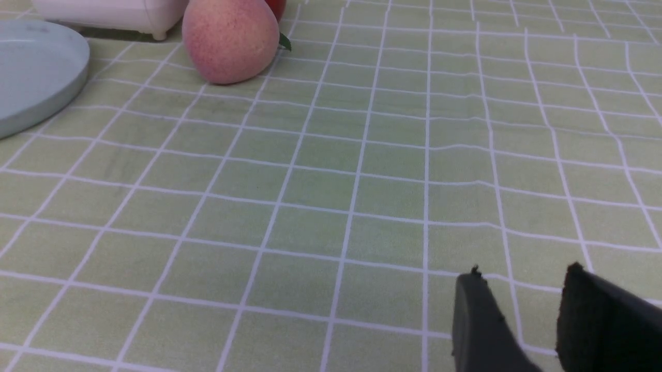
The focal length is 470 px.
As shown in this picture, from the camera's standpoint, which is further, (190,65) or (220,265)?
(190,65)

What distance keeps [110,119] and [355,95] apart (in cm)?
19.6

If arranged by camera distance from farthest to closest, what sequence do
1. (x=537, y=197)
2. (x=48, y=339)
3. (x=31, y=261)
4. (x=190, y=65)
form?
1. (x=190, y=65)
2. (x=537, y=197)
3. (x=31, y=261)
4. (x=48, y=339)

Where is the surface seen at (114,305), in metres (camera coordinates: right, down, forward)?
(-0.120, 0.059, 0.249)

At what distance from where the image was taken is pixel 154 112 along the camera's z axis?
0.377 m

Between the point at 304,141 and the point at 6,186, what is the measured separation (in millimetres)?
202

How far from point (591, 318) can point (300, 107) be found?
321 millimetres

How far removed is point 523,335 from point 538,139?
0.575ft

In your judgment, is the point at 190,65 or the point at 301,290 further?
the point at 190,65

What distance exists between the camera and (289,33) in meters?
0.487

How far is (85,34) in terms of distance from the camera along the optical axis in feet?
1.561

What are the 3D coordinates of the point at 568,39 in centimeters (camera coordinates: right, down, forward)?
(23.3, -15.9, 48.4)

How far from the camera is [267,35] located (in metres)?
0.390

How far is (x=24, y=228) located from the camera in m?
0.287

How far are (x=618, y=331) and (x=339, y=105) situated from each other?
1.066 feet

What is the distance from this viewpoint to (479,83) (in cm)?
41.9

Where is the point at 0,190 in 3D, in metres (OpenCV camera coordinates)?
(-0.225, -0.003, 0.311)

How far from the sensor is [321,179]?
0.324m

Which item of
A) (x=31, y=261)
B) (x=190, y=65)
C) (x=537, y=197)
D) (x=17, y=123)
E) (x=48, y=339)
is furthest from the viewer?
(x=190, y=65)

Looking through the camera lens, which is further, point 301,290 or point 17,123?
point 17,123

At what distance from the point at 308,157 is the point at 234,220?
0.077 metres

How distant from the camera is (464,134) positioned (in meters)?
0.363

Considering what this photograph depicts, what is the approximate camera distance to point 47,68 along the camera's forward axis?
41.2cm
